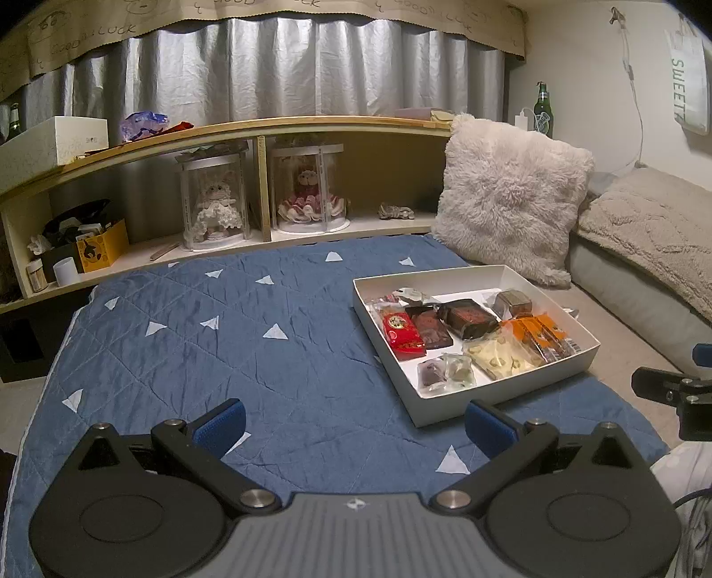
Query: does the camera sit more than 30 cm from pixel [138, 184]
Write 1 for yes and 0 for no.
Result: 1
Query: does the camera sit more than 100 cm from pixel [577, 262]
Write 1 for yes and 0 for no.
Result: 0
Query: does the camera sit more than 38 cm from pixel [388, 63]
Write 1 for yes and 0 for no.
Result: 1
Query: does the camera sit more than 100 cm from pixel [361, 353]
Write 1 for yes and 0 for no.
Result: 0
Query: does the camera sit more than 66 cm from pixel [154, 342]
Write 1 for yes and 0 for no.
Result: 0
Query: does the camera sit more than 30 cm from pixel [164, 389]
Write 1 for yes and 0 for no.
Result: 1
